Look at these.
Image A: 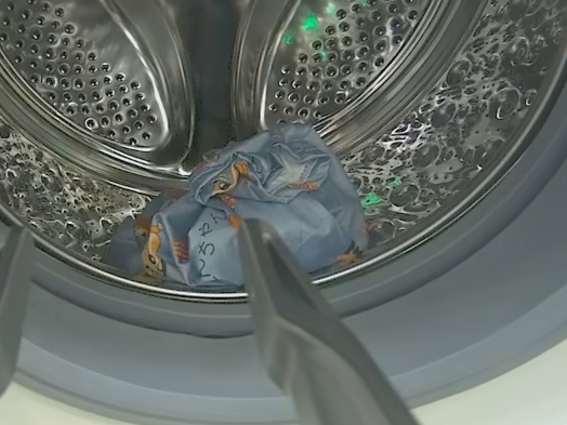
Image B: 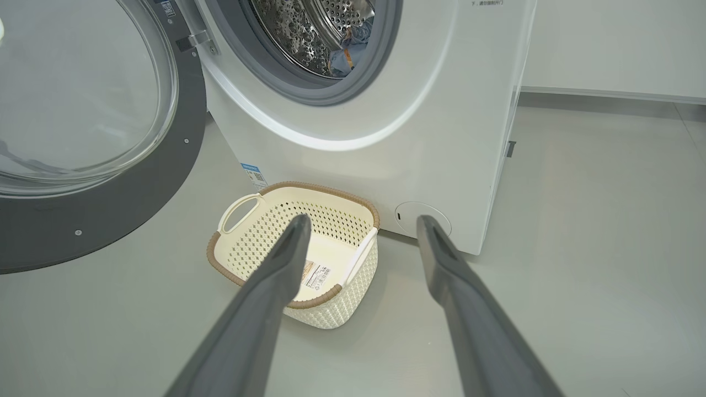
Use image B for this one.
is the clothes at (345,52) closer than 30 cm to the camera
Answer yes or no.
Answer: no
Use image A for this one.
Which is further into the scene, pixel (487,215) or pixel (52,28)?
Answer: Pixel (52,28) is farther.
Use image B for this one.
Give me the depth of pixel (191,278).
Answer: It's about 63.9 cm away.
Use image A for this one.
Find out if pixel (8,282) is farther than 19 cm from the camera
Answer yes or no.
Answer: no
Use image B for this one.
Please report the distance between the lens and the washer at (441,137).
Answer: Roughly 38.0 cm.
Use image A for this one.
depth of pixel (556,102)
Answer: It's roughly 26.0 cm from the lens.
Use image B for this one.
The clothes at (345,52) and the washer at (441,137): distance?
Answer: Just about 25.5 cm.
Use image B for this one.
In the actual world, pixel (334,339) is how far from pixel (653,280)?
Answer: Around 57.3 cm, point to point.
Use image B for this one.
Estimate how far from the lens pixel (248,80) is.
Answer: Roughly 50.4 cm.
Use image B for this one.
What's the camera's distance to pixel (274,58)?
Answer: Somewhere near 49.4 cm.
